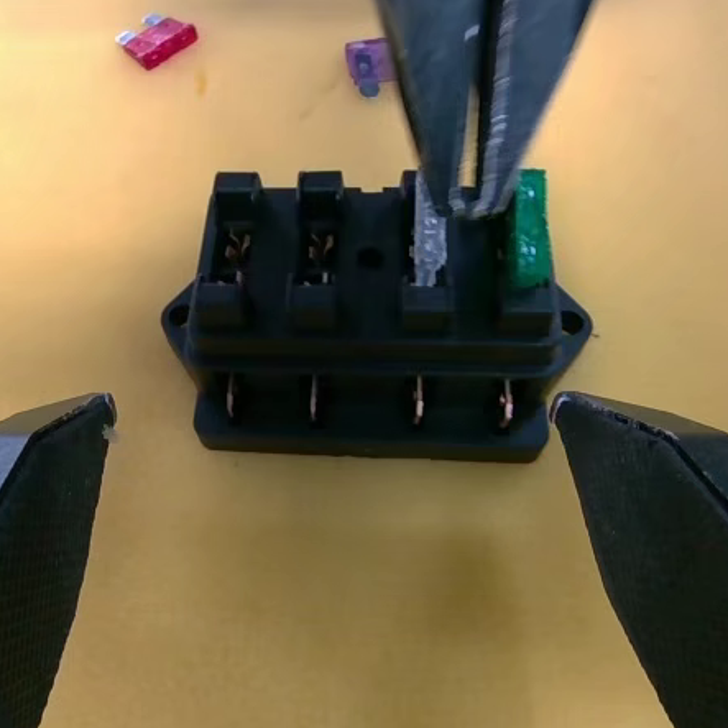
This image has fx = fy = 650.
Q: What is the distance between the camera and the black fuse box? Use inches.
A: The distance between the lens and the black fuse box is 4.1 inches.
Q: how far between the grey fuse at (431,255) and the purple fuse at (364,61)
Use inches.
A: The estimated distance from the purple fuse at (364,61) to the grey fuse at (431,255) is 3.5 inches.
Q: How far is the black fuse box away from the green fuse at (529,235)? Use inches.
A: The black fuse box and the green fuse at (529,235) are 1.1 inches apart.
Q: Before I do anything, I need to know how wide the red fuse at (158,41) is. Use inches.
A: A grasp on the red fuse at (158,41) requires a jaw opening of about 0.7 inches.
